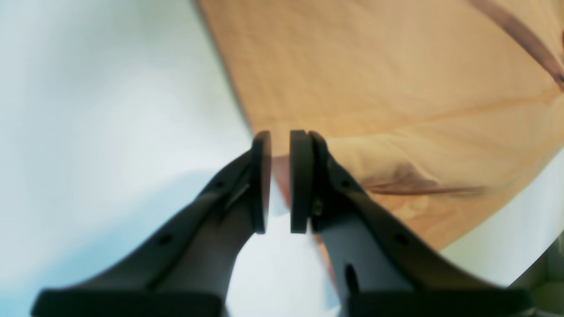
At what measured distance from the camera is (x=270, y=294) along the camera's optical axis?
0.150 metres

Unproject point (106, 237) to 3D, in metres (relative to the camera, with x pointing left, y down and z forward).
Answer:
(0.096, 0.041, 0.126)

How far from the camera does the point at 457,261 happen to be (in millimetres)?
200

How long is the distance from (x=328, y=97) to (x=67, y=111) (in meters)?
0.153

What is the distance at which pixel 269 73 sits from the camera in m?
0.157

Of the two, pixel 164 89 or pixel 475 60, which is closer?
pixel 164 89

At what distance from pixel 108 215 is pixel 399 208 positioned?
0.624ft

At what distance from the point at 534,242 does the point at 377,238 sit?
288mm

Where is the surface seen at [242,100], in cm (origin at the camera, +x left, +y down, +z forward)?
(2.8, -3.8, 15.0)

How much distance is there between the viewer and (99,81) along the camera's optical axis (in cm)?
12.7

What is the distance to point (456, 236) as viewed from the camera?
0.659 ft

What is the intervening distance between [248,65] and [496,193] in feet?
0.797

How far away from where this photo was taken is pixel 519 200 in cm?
22.7

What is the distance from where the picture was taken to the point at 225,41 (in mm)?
148

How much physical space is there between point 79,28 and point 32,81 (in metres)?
0.036

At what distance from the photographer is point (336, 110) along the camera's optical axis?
6.77 inches

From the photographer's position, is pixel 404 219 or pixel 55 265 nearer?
pixel 55 265

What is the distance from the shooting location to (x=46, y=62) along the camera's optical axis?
12.0 cm

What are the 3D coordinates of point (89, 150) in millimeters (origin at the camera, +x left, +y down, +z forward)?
(104, -6, 125)

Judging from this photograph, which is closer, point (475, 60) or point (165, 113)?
point (165, 113)

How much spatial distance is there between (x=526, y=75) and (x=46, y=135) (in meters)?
0.394
